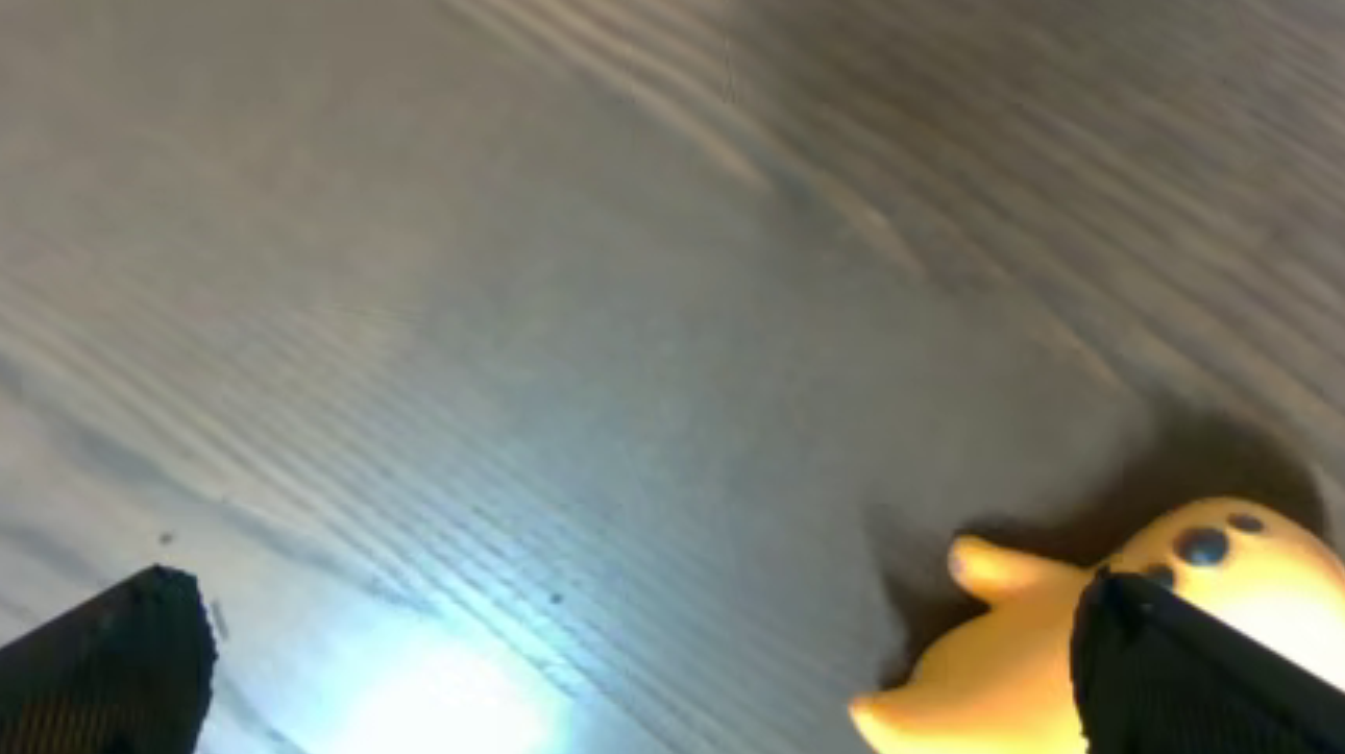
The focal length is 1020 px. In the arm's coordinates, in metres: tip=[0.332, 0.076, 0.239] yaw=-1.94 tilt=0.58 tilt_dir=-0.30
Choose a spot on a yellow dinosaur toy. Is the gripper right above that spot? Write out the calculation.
Yellow dinosaur toy: at (974, 724)
Spot straight below the gripper: (660, 458)
Error right in the picture ≈ 0.087 m
Error up in the picture ≈ -0.068 m
Picture right, in the arm's axes = (cos(yaw), sin(yaw)) = (cos(-1.94), sin(-1.94)) = (-0.361, -0.933)
Picture up, in the arm's axes = (-sin(yaw), cos(yaw)) = (0.933, -0.361)
Move = error right * picture right + error up * picture up = 0.087 * (-0.361, -0.933) + (-0.068) * (0.933, -0.361) = (-0.095, -0.057) m
New position = tip + move = (0.332, 0.076) + (-0.095, -0.057) = (0.237, 0.019) m
Distance to move = sqrt((-0.095)^2 + (-0.057)^2) = 0.111 m
Lined up (within 0.02 m)? 0.111 >= 0.02, so no
